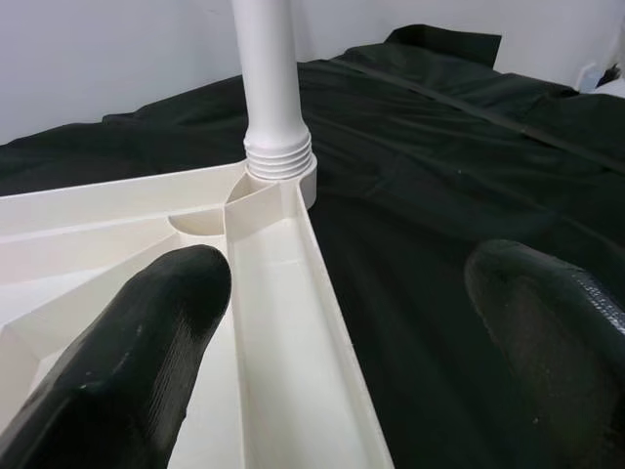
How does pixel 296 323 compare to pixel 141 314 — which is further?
pixel 296 323

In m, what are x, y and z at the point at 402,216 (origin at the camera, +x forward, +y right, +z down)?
(0.329, 0.074, -0.013)

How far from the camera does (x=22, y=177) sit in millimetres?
398

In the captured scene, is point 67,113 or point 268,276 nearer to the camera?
point 268,276

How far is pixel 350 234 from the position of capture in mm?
315

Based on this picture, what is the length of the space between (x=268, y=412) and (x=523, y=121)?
0.44 meters

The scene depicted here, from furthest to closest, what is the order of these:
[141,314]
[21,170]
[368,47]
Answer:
[368,47] > [21,170] > [141,314]

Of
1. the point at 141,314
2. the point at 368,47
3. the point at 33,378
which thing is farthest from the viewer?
the point at 368,47

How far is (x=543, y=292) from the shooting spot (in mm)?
74

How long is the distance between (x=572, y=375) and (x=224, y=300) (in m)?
0.07

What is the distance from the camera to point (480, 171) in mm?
388

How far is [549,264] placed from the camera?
0.259 ft

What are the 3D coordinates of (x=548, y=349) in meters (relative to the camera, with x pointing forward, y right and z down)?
(0.071, 0.042, 0.021)

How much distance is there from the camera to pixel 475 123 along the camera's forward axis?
1.548 ft

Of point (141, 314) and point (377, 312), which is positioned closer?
point (141, 314)

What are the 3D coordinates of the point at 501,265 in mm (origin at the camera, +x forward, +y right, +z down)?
(87, 41, 7)

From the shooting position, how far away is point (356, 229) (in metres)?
0.32

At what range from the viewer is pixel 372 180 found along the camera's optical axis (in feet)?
1.24

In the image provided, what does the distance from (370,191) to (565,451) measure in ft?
0.99

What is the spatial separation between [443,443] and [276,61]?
23.3 centimetres

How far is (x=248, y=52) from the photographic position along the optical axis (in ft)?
0.83

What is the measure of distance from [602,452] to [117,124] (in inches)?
19.51

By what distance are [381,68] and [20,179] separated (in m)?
0.50
